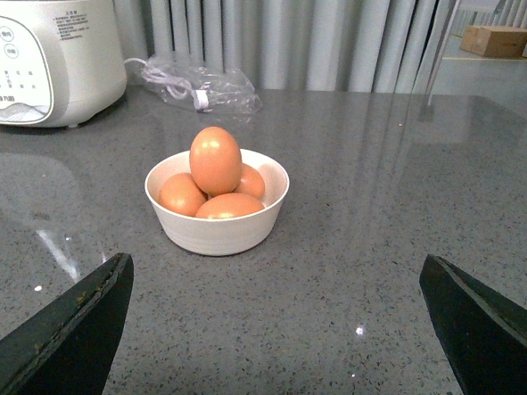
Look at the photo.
Q: From where this photo was taken, how far away is the white bowl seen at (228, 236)? [cm]
A: I'd estimate 26.0 cm.
Q: Does the end effector have to travel left to line up with the white bowl? Yes or no?
A: Yes
Q: How far off is the egg seen at (215, 158) from the hand's fingertips? [cm]
A: 18.8 cm.
